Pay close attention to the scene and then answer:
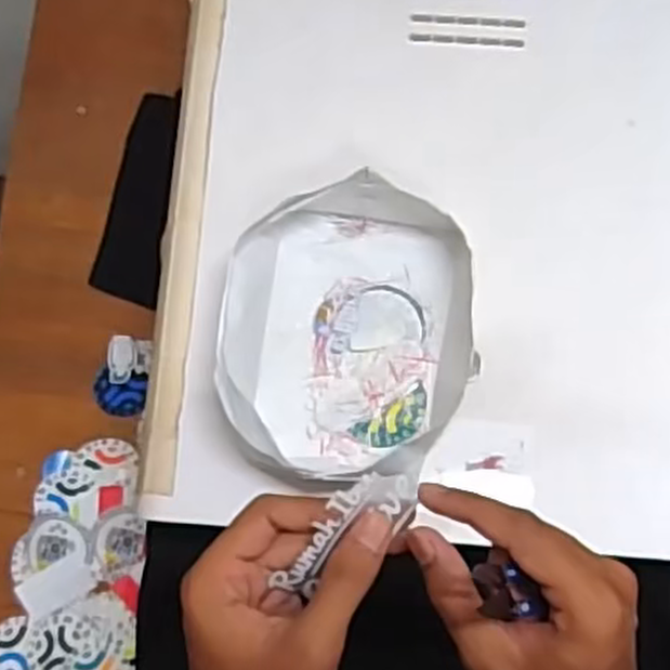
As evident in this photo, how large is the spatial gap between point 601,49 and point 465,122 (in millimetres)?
109

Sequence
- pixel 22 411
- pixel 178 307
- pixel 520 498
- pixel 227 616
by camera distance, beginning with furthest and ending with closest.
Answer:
pixel 22 411 → pixel 178 307 → pixel 520 498 → pixel 227 616

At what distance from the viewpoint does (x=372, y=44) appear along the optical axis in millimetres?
660

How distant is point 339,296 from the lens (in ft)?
1.97

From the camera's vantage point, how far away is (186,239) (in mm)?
631

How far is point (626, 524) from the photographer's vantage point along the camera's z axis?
54.7cm

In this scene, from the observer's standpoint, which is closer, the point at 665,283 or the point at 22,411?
the point at 665,283

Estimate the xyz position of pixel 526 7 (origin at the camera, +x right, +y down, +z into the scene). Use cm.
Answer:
(14.1, -23.2, 66.0)

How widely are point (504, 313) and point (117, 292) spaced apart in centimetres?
36.9

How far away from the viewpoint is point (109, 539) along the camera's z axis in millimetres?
723

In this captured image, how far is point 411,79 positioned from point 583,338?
0.739 ft

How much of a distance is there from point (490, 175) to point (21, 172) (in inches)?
17.54

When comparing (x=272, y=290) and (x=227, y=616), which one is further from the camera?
(x=272, y=290)

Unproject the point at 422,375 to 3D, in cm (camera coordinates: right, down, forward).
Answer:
(6.0, 3.0, 58.0)

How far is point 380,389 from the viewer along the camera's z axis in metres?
0.58

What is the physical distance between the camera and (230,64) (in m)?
0.66

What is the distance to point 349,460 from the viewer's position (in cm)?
56.7

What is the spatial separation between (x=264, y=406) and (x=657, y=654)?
356 mm

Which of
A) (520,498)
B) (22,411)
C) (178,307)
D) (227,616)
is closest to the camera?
(227,616)

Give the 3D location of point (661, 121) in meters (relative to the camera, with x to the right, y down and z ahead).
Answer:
(0.230, -0.145, 0.620)

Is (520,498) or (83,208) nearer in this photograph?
(520,498)

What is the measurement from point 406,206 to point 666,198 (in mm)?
185

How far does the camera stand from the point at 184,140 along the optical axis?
25.94 inches
